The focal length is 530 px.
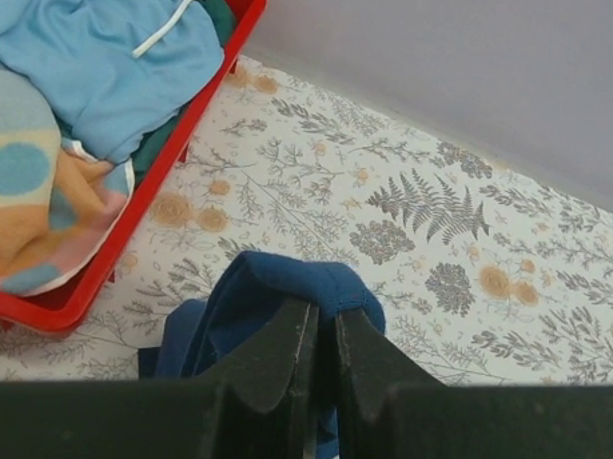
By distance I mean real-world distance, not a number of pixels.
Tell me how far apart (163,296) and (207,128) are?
7.88 inches

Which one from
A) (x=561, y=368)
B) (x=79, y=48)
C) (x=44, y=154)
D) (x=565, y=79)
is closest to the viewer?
(x=44, y=154)

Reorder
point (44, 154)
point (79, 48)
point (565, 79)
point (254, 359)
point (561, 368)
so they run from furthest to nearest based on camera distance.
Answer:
point (565, 79) → point (561, 368) → point (79, 48) → point (44, 154) → point (254, 359)

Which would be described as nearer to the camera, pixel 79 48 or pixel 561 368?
pixel 79 48

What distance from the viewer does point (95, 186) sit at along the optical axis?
0.438 metres

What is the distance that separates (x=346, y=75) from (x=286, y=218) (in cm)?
22.9

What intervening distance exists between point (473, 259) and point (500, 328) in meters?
0.083

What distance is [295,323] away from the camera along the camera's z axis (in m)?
0.109

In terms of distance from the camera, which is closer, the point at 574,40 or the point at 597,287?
the point at 574,40

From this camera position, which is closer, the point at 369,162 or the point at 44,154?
the point at 44,154

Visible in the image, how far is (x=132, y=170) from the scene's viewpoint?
0.446m

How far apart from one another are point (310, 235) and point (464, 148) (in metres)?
0.264

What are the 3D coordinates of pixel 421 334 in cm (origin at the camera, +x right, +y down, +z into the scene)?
(11.5, 10.5, 52.1)

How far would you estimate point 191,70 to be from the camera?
49.2 centimetres

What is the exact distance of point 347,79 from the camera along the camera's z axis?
2.180 ft

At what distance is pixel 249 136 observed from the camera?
0.584 meters

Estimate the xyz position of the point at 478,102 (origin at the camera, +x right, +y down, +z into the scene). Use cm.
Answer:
(21.5, -15.9, 64.5)

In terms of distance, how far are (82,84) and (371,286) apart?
0.323 metres

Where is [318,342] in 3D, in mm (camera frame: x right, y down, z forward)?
(3, 25, 116)

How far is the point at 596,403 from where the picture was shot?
3.2cm

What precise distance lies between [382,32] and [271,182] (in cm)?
22.3

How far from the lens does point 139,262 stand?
1.567ft

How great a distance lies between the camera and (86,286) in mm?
377
